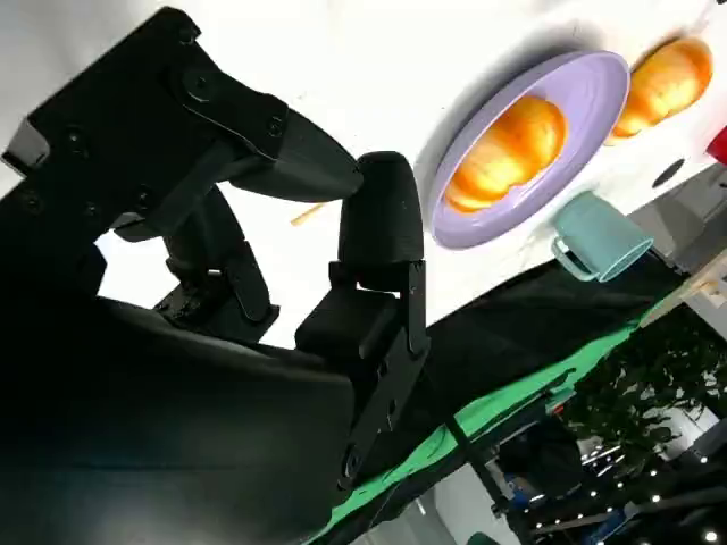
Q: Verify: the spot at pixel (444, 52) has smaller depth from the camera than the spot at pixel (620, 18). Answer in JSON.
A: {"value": true}
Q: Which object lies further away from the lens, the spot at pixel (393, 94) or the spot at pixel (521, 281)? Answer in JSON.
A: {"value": "spot at pixel (521, 281)"}
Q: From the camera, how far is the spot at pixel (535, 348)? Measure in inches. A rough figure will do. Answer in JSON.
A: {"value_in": 39}
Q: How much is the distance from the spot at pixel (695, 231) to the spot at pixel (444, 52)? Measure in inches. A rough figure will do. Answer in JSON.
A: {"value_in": 86}
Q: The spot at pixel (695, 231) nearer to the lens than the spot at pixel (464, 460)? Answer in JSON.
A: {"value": false}
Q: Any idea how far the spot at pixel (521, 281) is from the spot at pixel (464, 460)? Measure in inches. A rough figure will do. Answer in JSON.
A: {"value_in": 23}
